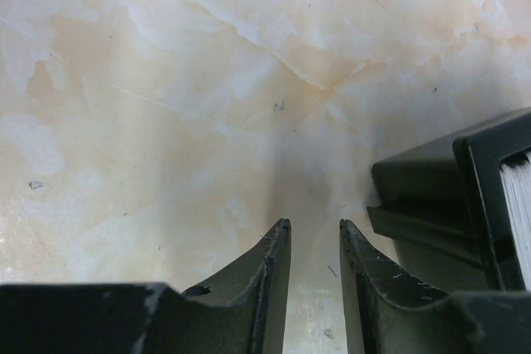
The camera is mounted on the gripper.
[request] Need the left-right offset of the black open-topped box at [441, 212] wrt the fingertips.
[reply] right: 44 millimeters
[request] Find the depth of the black open-topped box.
[reply] 115 millimeters
